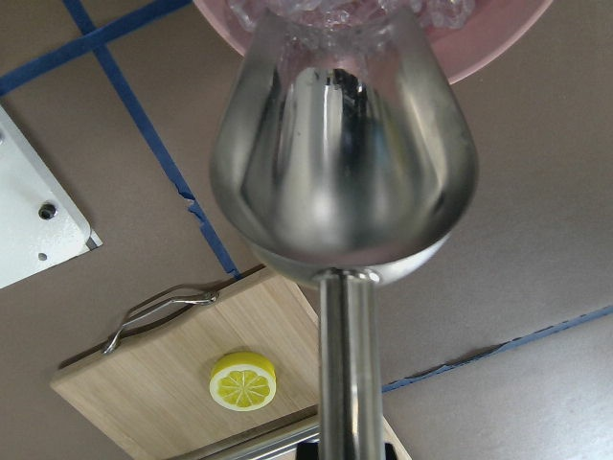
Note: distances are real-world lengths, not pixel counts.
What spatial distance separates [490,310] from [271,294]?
214 millimetres

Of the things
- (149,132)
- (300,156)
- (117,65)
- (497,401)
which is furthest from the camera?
(497,401)

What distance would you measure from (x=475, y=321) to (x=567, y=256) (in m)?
0.102

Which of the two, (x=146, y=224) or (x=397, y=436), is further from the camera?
(x=397, y=436)

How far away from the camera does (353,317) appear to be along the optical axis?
0.107m

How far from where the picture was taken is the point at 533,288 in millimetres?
418

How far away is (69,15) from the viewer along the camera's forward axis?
0.283 m

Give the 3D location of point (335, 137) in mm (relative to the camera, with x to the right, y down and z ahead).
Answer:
(8, -26, 125)

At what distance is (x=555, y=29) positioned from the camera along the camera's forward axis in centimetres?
31.0

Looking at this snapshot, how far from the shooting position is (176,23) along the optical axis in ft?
0.950

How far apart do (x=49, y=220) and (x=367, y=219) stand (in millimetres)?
299

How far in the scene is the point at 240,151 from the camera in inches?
5.09

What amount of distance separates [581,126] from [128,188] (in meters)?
0.355

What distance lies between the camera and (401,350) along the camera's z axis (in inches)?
17.34

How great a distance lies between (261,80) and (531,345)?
1.416 ft

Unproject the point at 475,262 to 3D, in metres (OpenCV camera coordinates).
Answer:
(0.151, 0.030, 0.398)

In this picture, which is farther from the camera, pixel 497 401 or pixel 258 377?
pixel 497 401

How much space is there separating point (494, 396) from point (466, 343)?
90 millimetres

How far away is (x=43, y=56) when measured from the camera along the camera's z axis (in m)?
0.292

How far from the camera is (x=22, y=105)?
12.02 inches

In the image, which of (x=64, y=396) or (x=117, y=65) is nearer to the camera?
(x=117, y=65)

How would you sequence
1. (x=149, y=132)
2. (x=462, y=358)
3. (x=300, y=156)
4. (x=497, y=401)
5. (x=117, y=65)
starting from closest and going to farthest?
(x=300, y=156) → (x=117, y=65) → (x=149, y=132) → (x=462, y=358) → (x=497, y=401)

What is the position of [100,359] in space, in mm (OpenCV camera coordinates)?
(-185, 117, 394)
